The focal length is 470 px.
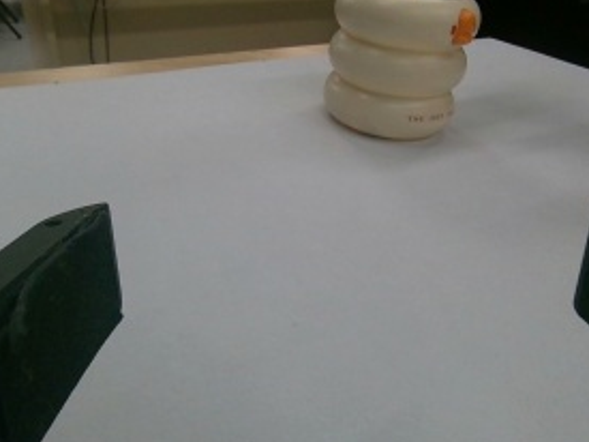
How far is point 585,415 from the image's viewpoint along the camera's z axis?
16.7cm

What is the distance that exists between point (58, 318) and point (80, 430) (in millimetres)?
93

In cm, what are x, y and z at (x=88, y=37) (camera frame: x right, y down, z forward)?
(-63.0, -56.1, 141.2)

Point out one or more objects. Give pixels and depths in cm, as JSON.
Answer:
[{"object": "cup", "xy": [399, 54], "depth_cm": 30.9}]

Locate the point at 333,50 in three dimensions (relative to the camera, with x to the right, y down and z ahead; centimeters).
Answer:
(2.8, -12.6, 34.1)

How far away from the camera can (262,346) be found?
0.18m

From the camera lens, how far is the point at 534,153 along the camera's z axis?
352 millimetres

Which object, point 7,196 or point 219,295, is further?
point 7,196

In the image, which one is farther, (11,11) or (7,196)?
(11,11)

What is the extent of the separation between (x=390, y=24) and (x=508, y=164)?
0.13 m

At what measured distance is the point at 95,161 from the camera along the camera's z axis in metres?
0.28

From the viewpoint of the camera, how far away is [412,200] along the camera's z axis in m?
0.28

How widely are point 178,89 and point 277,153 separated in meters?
0.14

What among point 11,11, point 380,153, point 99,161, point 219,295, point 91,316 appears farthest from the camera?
point 11,11

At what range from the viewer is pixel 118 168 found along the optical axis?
277 millimetres

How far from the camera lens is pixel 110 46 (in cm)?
145.3

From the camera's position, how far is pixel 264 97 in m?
0.39

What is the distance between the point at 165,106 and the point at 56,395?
31.5 cm
